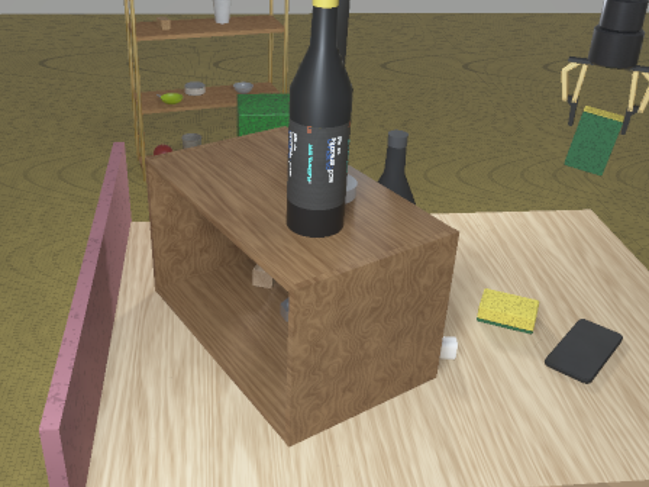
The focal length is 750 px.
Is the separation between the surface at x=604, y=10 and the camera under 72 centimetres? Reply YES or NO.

NO

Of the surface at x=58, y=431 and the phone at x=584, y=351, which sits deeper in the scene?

the phone at x=584, y=351

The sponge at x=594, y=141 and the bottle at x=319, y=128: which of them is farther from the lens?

the sponge

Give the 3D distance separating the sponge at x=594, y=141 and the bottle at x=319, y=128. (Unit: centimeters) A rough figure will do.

56 centimetres

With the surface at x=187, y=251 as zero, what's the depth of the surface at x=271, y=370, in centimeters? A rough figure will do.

-16 centimetres

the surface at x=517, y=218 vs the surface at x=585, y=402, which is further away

the surface at x=517, y=218

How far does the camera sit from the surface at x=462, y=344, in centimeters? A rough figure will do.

118 centimetres

